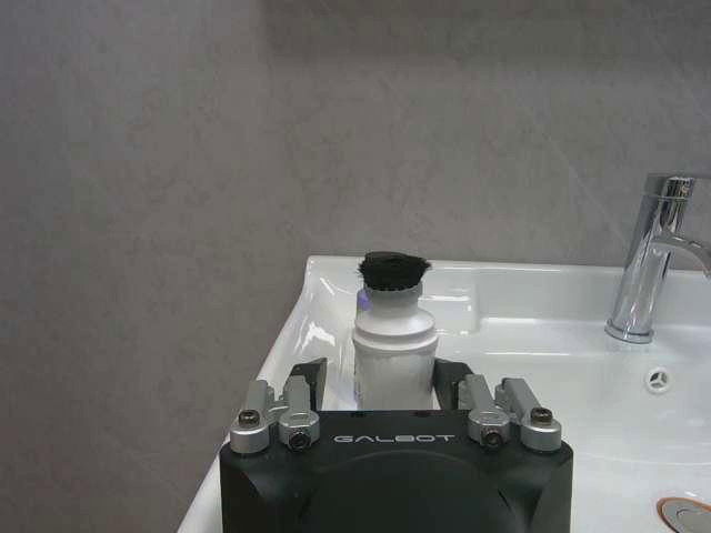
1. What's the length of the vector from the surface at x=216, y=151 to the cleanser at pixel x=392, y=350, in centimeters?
44.4cm
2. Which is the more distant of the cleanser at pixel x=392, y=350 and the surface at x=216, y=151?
the surface at x=216, y=151
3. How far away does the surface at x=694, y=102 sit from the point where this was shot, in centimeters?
52.1cm
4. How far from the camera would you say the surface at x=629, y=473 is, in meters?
0.456m
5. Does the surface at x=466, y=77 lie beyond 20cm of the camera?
yes
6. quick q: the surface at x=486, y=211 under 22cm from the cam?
no
